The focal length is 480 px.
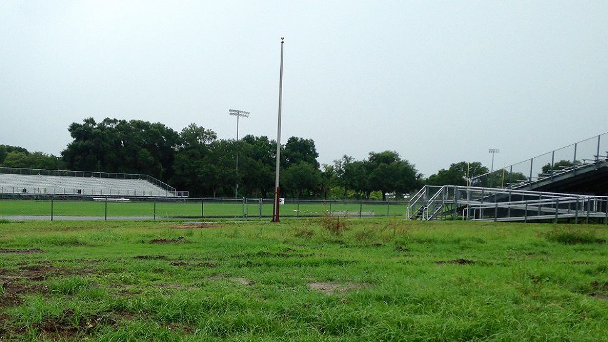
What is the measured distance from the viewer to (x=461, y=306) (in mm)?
5707

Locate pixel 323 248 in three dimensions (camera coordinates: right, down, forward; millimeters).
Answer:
(479, 1940, 11969)

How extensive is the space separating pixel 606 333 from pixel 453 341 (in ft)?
5.56

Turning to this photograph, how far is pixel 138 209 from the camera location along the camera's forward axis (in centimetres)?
4256

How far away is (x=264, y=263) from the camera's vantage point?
9227mm

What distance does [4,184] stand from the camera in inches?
2486

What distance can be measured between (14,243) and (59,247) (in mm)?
1392

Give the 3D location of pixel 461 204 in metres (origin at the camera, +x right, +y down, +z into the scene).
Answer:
(9.54, 2.03, 28.91)

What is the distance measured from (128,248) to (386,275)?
22.1ft

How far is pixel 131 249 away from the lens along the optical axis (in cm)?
1143

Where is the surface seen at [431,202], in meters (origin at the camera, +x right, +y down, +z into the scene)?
(7.68, 1.91, 28.75)

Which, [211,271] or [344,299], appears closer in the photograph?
[344,299]

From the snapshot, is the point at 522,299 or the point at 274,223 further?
the point at 274,223

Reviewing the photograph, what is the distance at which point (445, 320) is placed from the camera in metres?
5.16

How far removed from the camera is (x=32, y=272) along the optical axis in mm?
7797

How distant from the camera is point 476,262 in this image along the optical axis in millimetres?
9680

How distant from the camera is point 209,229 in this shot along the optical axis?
1756cm

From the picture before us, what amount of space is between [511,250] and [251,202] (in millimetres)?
51619

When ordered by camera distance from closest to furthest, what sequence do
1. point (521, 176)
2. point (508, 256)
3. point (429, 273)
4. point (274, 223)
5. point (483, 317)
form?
point (483, 317) → point (429, 273) → point (508, 256) → point (274, 223) → point (521, 176)

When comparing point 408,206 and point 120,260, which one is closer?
point 120,260

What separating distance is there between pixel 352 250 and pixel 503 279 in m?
4.45

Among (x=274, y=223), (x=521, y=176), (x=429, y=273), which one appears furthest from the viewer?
(x=521, y=176)

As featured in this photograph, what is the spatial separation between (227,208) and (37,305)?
44.2 metres
